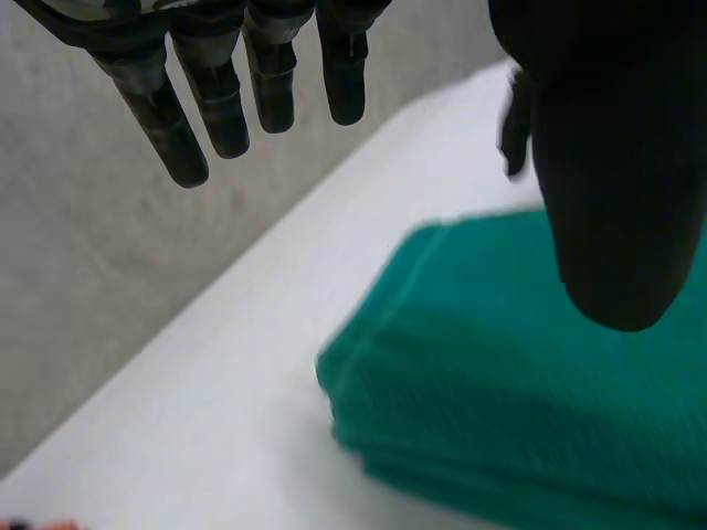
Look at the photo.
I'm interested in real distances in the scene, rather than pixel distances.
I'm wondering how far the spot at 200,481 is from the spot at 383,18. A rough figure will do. 89 cm
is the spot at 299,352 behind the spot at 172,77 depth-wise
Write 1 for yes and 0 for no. 0
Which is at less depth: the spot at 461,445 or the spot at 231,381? the spot at 461,445
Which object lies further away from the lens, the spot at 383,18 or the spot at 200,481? the spot at 383,18
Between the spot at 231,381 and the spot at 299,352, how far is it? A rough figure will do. 8 cm
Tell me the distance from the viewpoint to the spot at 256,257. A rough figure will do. 65 cm
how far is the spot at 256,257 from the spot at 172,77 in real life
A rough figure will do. 29 cm
